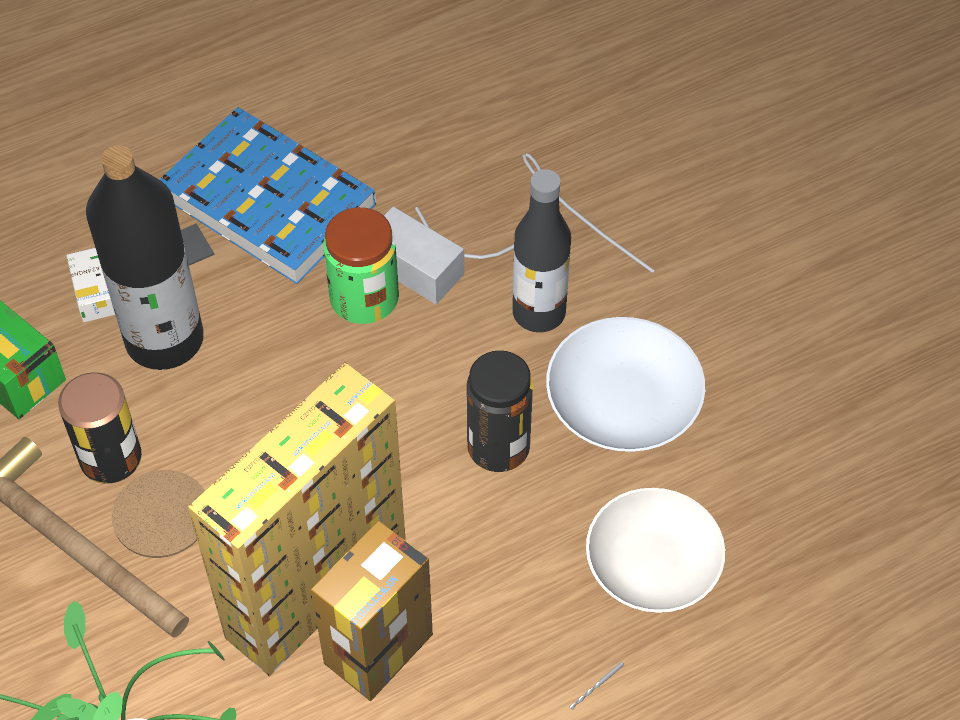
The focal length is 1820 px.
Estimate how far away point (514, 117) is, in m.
2.18
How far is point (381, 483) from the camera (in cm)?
172.9
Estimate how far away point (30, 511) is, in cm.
186.3
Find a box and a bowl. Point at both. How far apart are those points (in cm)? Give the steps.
Box: at (298, 512), depth ≈ 161.4 cm
Bowl: at (625, 384), depth ≈ 197.1 cm
Gap in the image plane ≈ 33.8 cm
Depth gap = 197.1 − 161.4 = 35.7 cm
Straight-line distance = √(gap in the image plane² + depth gap²) = √(33.8² + 35.7²) = 49.2 cm
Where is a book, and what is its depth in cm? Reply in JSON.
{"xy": [264, 192], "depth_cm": 208.5}
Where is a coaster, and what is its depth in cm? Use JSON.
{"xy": [156, 513], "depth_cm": 188.5}
